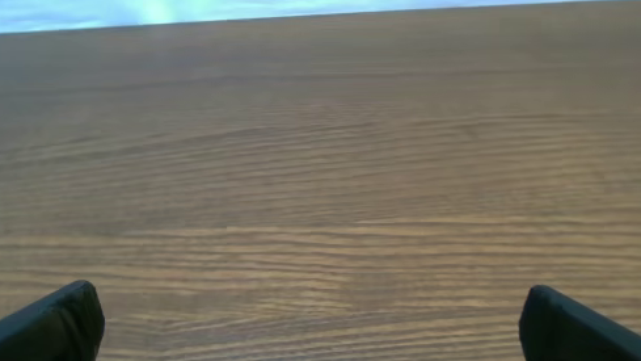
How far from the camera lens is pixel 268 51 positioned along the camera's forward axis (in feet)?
1.75

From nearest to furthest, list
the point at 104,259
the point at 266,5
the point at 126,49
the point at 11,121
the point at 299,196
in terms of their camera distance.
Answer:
the point at 104,259 < the point at 299,196 < the point at 11,121 < the point at 126,49 < the point at 266,5

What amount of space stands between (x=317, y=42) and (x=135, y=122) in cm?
24.7

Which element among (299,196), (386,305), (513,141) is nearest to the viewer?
(386,305)

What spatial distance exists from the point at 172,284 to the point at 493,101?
345mm

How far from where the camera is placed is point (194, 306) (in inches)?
10.76

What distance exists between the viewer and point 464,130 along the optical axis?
40.2 centimetres

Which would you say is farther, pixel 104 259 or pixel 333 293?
pixel 104 259

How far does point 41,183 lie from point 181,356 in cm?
22.6

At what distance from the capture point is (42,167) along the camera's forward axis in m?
0.38

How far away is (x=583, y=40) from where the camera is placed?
52.8cm

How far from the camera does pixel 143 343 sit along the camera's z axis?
253mm

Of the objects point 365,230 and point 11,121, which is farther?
point 11,121

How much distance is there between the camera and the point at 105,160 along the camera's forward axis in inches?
15.22

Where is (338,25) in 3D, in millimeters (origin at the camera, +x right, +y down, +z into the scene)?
(25, -211, 583)

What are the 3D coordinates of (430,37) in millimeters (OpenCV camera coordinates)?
(140, -182, 547)

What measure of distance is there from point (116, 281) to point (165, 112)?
0.685ft

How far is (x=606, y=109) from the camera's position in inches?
16.49

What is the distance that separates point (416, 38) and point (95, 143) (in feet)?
1.29

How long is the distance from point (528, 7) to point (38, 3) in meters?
0.69

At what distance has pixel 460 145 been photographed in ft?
1.27

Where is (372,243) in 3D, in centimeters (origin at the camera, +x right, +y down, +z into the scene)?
(3.7, 4.5, 30.7)

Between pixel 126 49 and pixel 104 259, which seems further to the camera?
pixel 126 49
